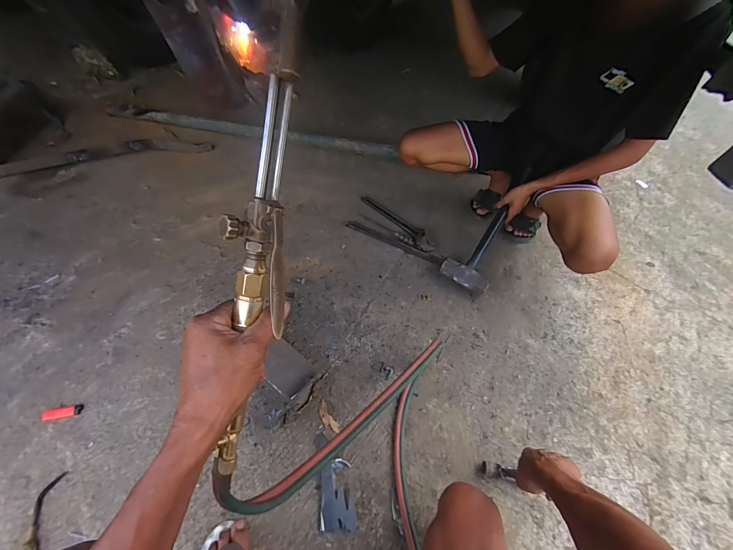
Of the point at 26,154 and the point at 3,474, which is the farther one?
the point at 26,154

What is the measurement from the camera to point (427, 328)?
0.952 m

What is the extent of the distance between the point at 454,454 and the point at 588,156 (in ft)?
2.825

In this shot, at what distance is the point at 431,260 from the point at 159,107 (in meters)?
1.461

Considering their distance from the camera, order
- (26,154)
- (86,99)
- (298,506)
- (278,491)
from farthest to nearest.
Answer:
1. (86,99)
2. (26,154)
3. (298,506)
4. (278,491)

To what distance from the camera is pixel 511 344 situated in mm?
936

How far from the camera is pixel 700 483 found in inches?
29.81

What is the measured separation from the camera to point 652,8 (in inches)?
26.60

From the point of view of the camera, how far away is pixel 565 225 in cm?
85.5

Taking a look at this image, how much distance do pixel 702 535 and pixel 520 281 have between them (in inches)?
27.16

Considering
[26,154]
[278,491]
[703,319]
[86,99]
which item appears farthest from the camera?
[86,99]

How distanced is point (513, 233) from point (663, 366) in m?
0.575

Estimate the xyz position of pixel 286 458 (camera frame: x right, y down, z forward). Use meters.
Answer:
(-0.180, 0.414, 0.728)

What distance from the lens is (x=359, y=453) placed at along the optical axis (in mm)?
745

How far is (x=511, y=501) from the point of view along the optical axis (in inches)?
27.93

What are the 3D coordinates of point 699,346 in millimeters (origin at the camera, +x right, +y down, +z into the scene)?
(1006, 218, 977)

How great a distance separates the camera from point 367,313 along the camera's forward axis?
3.194ft

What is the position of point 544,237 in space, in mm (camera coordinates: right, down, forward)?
(637, -134, 1156)

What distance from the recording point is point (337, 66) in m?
1.914

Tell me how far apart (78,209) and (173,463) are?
1308 mm

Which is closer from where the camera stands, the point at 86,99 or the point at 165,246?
the point at 165,246

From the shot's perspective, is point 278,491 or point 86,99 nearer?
point 278,491

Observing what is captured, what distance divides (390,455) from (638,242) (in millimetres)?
1185
